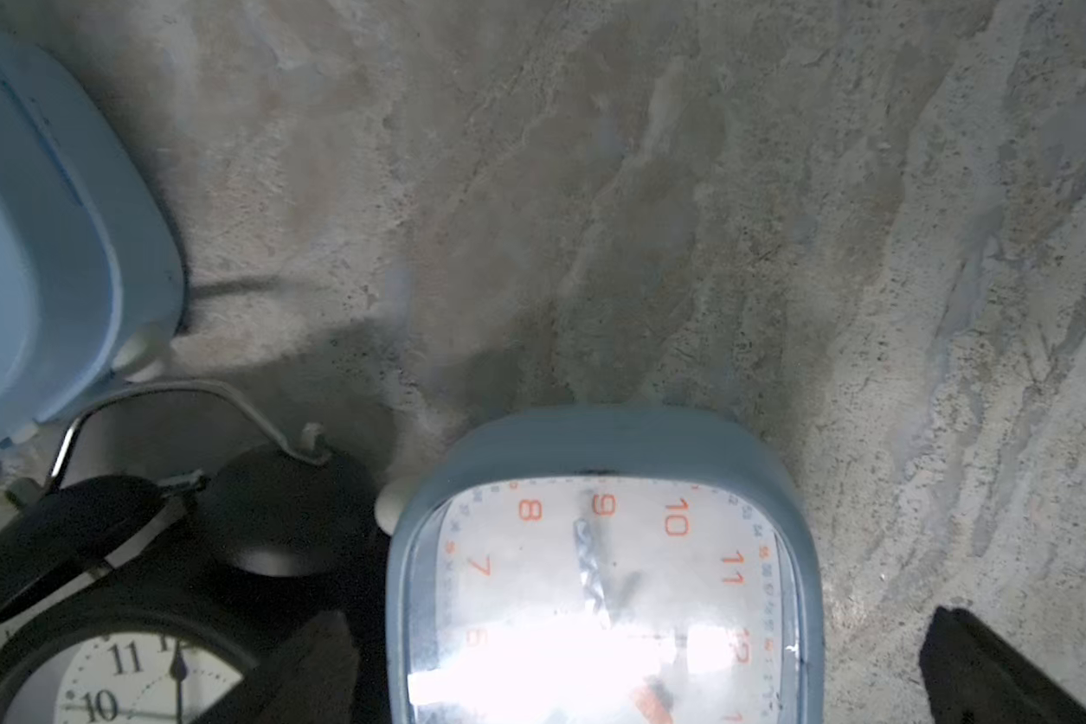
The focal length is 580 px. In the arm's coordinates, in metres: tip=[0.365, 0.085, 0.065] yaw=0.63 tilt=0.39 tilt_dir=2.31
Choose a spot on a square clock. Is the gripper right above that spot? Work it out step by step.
Square clock: pixel (605, 626)
Spot straight below the gripper: (637, 561)
Offset right in the picture ≈ -0.007 m
Offset up in the picture ≈ -0.015 m
Picture right, in the arm's axes = (cos(yaw), sin(yaw)) = (cos(0.63), sin(0.63)) = (0.808, 0.589)
Picture up, in the arm's axes = (-sin(yaw), cos(yaw)) = (-0.589, 0.808)
Move = offset right · picture right + offset up · picture up = -0.007 · (0.808, 0.589) + (-0.015) · (-0.589, 0.808) = (0.003, -0.016) m
Target = tip + move = (0.365, 0.085) + (0.003, -0.016) = (0.368, 0.069) m
Distance to move = √(0.003² + (-0.016)²) = 0.016 m
Lined up (within 0.02 m)? 0.016 < 0.02, so yes
